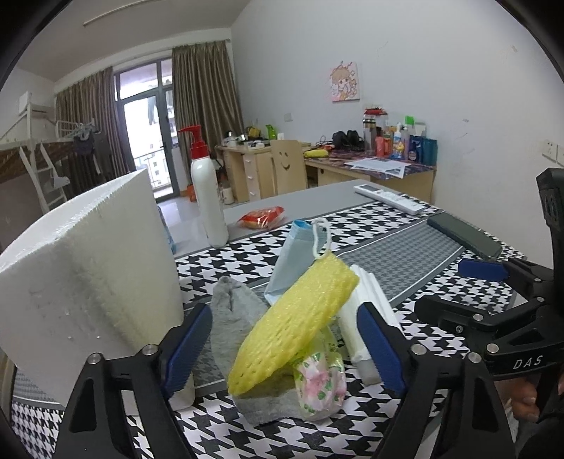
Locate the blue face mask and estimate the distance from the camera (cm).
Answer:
[292, 257], 20.7 cm
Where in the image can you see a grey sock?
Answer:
[232, 317]
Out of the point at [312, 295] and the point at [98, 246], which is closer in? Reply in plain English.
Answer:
The point at [98, 246], by the look of it.
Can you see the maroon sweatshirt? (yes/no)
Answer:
No
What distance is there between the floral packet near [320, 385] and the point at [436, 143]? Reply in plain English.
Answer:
Roughly 122.0 cm.
